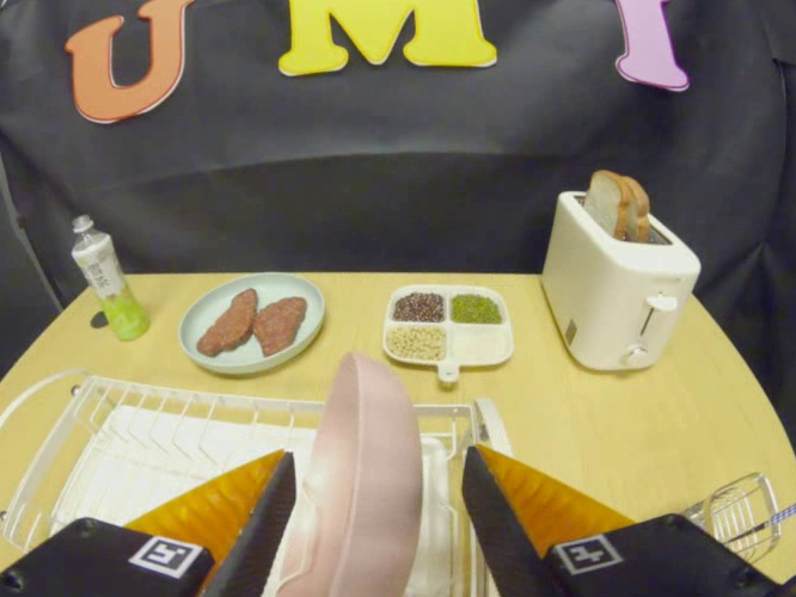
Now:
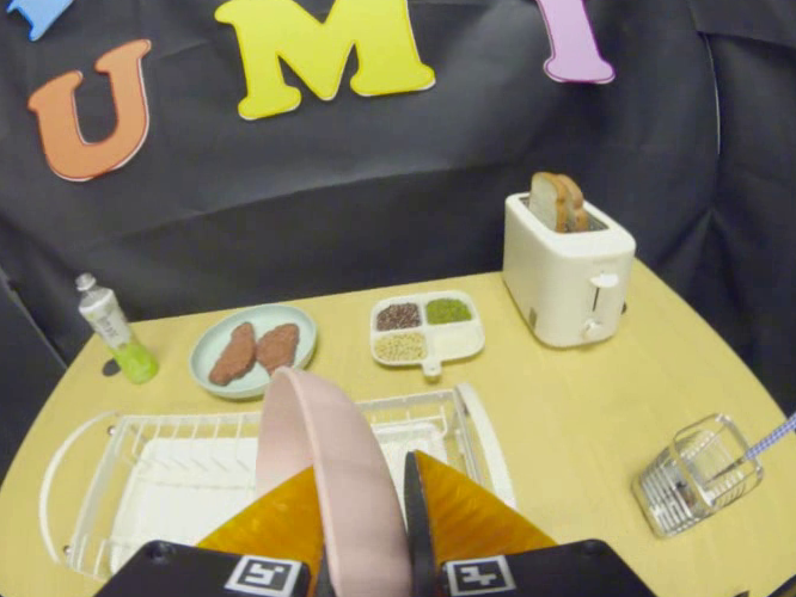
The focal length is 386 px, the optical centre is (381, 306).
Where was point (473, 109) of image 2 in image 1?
[537, 94]
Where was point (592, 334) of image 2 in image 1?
[633, 361]
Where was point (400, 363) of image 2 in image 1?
[414, 361]
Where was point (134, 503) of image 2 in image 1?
[85, 475]
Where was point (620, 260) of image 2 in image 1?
[682, 282]
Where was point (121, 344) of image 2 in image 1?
[111, 295]
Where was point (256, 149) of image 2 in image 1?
[292, 108]
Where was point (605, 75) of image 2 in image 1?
[679, 83]
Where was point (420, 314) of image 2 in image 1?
[444, 308]
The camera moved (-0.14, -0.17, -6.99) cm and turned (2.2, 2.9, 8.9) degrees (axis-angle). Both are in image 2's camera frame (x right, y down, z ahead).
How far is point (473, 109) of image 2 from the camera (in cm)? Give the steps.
Same point in image 1: (537, 94)
Lens distortion: too large to triangulate
Estimated depth ≈ 59.0 cm
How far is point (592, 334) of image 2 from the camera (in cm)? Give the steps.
Same point in image 1: (633, 361)
Lens distortion: too large to triangulate
Estimated depth ≈ 45.8 cm
